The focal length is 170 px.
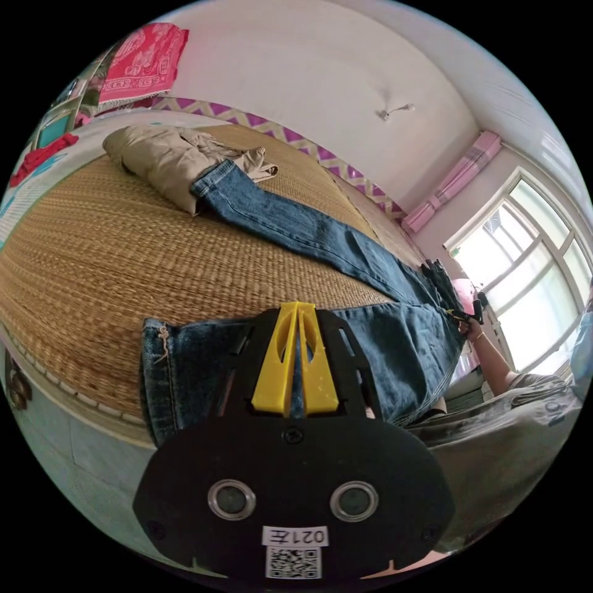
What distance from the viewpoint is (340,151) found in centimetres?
130.7

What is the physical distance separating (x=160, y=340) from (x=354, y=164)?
6.781ft

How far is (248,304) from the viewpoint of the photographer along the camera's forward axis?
0.526 ft

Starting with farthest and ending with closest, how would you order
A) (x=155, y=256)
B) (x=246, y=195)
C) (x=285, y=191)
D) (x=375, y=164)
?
(x=375, y=164), (x=285, y=191), (x=246, y=195), (x=155, y=256)

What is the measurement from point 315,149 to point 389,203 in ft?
3.614

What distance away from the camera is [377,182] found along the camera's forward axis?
157.0 centimetres

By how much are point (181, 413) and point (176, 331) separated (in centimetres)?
5.9

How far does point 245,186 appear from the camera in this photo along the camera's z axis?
24.3 cm

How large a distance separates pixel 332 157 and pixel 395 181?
81.1 cm

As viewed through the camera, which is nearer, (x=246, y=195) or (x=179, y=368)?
(x=179, y=368)

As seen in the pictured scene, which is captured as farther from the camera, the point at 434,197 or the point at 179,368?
the point at 434,197

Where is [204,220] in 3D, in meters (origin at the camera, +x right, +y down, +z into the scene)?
(-0.122, -0.104, 0.193)

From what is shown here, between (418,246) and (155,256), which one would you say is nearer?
(155,256)

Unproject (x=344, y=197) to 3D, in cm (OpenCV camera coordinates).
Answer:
(23.3, -51.9, 76.7)

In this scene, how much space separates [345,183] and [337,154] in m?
0.414

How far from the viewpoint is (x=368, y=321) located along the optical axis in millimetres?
252

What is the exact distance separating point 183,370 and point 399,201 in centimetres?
248.1

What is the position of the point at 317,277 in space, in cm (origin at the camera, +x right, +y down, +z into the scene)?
(2.8, -3.3, 24.2)

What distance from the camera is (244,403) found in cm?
6.0

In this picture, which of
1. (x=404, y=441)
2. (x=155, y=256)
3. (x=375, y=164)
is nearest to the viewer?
(x=404, y=441)

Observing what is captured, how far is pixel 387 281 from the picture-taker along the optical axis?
371mm

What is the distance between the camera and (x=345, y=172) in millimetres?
1488

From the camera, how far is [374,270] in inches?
14.02
